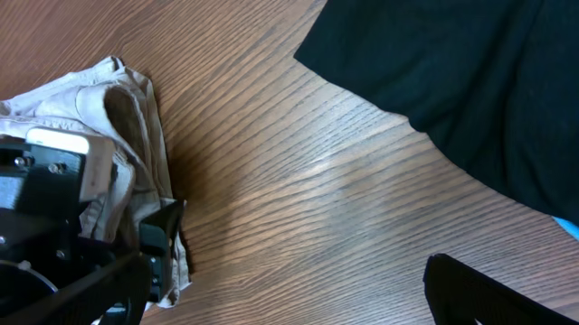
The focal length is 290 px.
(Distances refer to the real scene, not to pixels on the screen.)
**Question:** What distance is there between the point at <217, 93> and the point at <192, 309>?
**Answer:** 23.2 centimeters

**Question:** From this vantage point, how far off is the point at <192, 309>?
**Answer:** 31.7 centimeters

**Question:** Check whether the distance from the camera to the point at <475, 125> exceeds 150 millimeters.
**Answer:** yes

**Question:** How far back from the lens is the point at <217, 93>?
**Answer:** 27.8 centimeters

